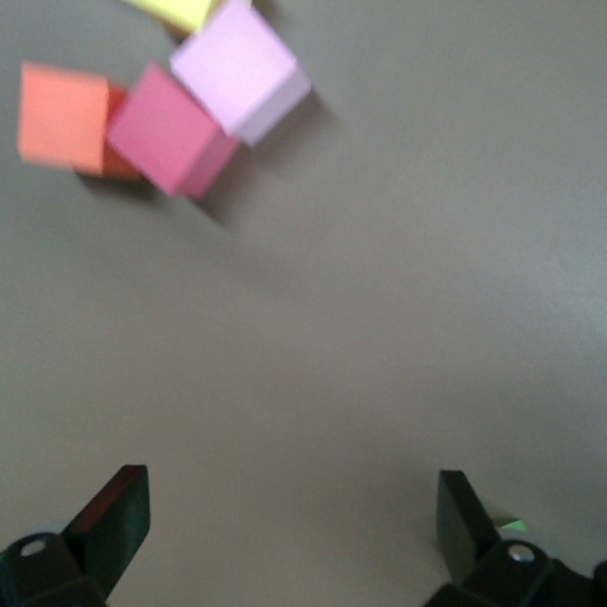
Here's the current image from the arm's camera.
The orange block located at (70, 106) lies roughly 30.8 centimetres from the fingertips.
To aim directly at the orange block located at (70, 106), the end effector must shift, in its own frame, up.
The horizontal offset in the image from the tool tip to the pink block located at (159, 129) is 10.1 centimetres left.
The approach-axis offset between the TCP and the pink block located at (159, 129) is 17.8 centimetres.
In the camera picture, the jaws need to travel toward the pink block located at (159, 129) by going up.
